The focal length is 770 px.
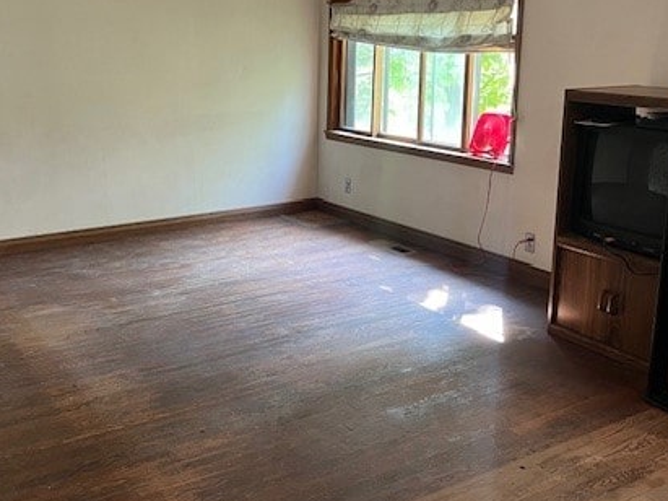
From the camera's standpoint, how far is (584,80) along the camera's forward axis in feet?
14.1

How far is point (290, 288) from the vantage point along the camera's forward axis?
4.60 m

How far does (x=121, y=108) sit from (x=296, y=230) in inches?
63.0

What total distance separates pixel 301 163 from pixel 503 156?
79.9 inches

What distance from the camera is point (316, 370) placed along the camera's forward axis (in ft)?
11.5

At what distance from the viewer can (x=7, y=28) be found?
4851 mm

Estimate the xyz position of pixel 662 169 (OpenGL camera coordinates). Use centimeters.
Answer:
(141, 35, -345)

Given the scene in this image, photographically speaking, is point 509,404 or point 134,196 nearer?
point 509,404

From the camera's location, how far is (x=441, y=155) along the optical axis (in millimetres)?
5258

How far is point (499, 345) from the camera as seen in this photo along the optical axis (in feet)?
12.6

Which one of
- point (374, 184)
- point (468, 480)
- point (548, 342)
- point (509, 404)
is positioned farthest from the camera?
point (374, 184)

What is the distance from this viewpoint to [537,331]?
13.3 ft

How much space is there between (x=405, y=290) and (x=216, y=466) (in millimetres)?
2114

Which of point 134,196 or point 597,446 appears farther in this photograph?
point 134,196

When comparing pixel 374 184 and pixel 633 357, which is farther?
pixel 374 184

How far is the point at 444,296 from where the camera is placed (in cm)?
452

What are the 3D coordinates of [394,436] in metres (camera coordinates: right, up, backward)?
(0.22, -0.70, -2.98)

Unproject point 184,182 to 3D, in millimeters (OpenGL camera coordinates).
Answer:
(-1152, 519, -5868)

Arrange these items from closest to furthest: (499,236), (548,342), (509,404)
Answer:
(509,404)
(548,342)
(499,236)

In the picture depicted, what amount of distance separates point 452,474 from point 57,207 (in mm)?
3664

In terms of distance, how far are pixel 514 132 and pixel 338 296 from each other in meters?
1.47

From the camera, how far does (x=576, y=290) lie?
3847mm

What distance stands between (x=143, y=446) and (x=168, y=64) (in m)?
3.45
